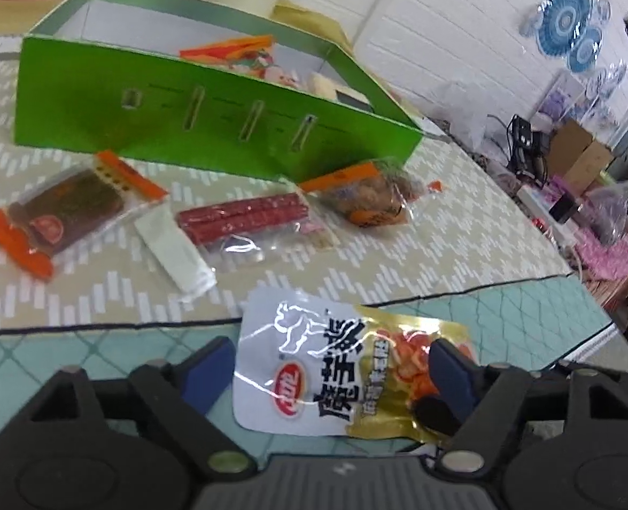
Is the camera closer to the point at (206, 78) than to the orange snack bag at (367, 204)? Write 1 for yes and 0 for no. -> 1
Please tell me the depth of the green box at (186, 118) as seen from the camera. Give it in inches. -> Around 8.5 inches.
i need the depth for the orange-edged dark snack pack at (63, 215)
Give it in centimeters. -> 16.2 centimeters, roughly.
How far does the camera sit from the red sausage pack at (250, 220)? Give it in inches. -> Depth: 8.1 inches.
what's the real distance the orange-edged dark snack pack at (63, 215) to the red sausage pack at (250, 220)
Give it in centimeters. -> I get 9.7 centimeters.
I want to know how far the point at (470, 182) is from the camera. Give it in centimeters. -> I'd say 48.1 centimeters.
